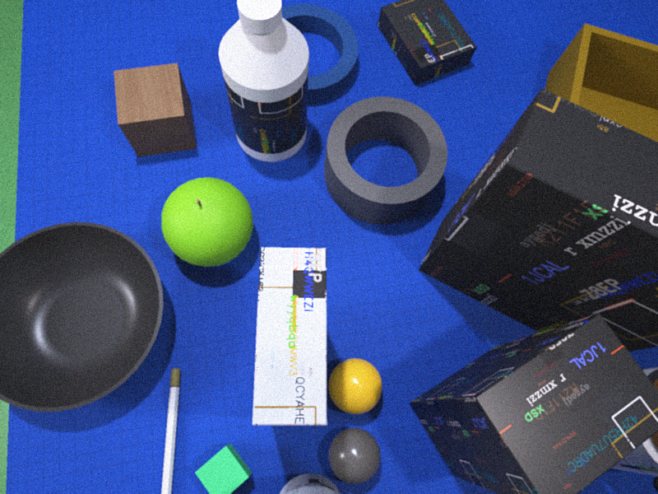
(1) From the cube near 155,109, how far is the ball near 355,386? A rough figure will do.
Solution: Around 29 cm
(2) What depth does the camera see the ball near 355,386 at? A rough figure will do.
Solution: Around 37 cm
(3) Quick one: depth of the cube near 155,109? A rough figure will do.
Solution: Around 42 cm
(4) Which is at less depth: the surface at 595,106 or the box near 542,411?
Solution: The box near 542,411
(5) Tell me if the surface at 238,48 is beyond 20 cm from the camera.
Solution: Yes
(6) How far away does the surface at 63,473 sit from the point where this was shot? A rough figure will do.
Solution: Around 37 cm
